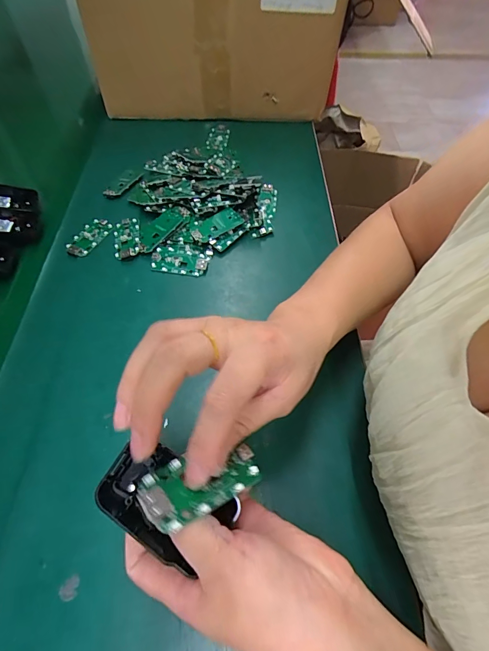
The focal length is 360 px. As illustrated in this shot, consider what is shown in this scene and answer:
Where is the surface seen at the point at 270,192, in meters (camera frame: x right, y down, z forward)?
(0.035, -0.182, 0.490)

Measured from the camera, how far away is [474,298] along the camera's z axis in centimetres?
16.6

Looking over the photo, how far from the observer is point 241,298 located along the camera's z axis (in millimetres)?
394

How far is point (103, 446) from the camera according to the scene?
303 millimetres

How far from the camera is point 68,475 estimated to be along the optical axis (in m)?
0.289

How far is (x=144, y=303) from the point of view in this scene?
1.267 feet

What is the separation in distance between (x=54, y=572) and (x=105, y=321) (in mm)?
215

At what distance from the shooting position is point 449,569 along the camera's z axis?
16.2 cm

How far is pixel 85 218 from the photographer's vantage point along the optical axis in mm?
444

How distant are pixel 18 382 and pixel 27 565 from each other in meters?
0.148

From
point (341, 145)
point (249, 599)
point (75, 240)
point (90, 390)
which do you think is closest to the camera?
point (249, 599)

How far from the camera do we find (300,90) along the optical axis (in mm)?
567

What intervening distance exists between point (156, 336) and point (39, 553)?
8.16 inches

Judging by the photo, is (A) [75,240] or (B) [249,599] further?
(A) [75,240]

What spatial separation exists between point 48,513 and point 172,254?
277mm

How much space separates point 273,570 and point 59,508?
201mm

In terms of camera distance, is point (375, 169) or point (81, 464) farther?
point (375, 169)

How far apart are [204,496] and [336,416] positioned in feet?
0.617

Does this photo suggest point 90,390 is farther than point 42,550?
Yes

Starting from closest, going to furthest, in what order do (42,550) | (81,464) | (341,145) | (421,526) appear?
(421,526), (42,550), (81,464), (341,145)

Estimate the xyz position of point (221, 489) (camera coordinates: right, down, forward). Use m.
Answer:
(-0.012, 0.084, 0.182)

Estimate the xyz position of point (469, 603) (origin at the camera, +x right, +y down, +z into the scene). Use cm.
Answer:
(9.6, 11.9, 15.3)

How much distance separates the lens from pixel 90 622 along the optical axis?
23.8 cm
